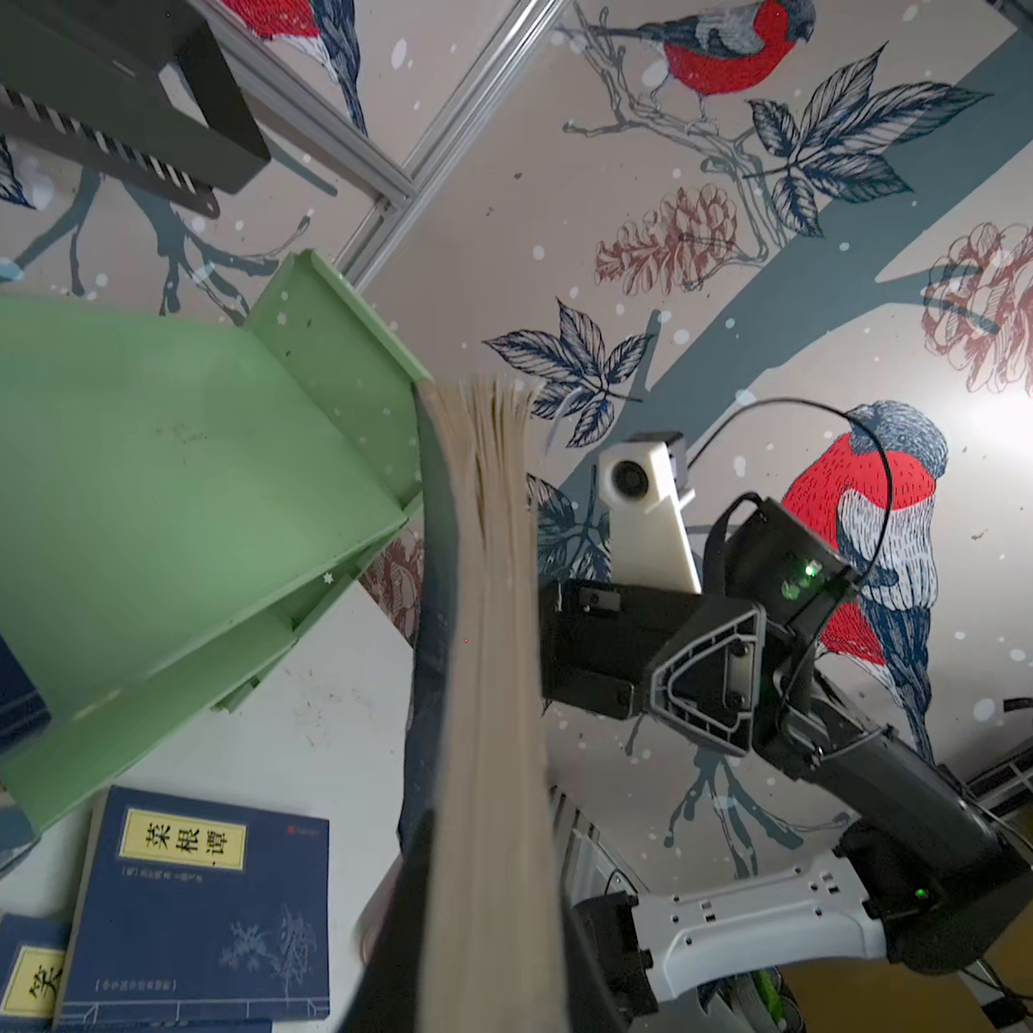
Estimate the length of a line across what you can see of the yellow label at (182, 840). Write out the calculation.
Real size ~ 8.8 cm
Endpoints: (123, 832), (244, 849)
Apparent size = sqrt((244 - 123)**2 + (849 - 832)**2) = 122 px
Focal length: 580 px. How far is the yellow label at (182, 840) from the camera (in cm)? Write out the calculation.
Depth = focal length * real size / apparent size = 580 * 8.8 / 122 = 41.8 cm
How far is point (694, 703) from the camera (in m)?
0.265
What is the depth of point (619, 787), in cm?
84.3
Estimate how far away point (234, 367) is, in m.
0.411
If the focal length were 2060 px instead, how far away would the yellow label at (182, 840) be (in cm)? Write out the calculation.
Depth = focal length * real size / apparent size = 2060 * 8.8 / 122 = 148.6 cm
